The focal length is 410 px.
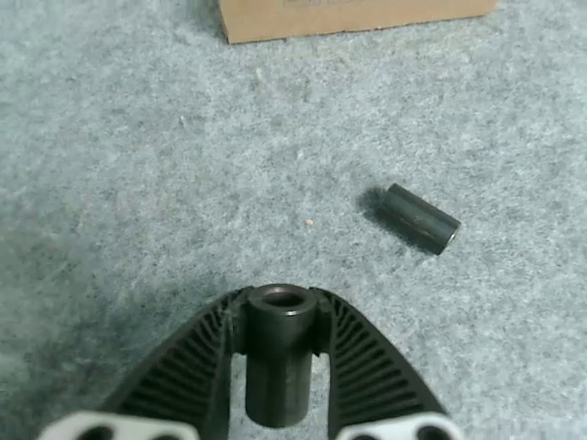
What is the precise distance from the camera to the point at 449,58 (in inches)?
8.92

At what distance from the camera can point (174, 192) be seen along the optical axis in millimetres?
196

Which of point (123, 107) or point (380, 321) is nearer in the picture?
point (380, 321)

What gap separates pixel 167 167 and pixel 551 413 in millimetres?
194

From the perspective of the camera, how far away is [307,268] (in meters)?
0.180

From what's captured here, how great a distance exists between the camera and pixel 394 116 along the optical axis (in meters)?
0.212

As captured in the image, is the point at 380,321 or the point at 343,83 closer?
the point at 380,321

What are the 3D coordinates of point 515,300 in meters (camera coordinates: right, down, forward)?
(0.088, 0.033, 0.174)

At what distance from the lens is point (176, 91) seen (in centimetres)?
22.1

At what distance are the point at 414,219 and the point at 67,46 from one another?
8.46 inches

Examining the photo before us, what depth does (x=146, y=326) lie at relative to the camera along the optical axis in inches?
6.76

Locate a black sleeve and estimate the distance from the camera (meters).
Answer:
(277, 368), 0.112 meters

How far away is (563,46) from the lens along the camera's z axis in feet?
0.750

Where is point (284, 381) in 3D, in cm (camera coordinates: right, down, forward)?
(-0.5, 4.4, 11.3)

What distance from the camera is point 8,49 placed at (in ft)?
0.773

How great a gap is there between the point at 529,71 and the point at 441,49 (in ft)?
0.156

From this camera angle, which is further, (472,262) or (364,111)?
(364,111)

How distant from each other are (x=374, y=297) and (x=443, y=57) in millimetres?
140
